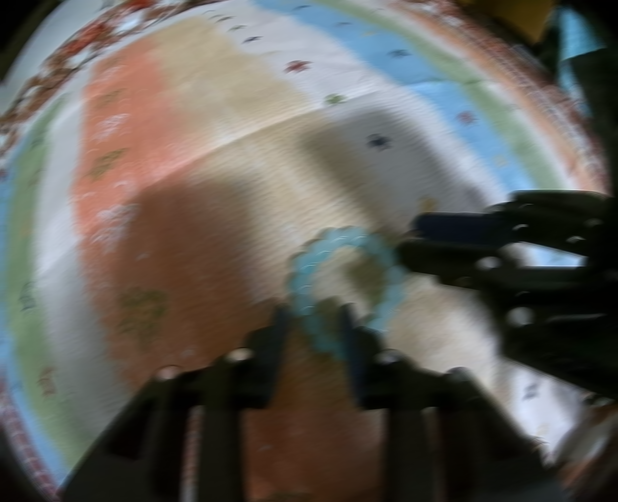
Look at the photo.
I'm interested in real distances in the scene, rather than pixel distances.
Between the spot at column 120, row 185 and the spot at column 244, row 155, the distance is 10.0 cm.
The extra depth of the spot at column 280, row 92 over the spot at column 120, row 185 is 3.5 cm.
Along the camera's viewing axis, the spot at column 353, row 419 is 10.7 cm out.
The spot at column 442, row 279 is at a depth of 9.0 cm.
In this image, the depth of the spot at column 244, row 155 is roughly 14.3 cm.
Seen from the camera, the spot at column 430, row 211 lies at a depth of 14.6 cm.
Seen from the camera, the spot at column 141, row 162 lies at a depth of 13.5 cm.
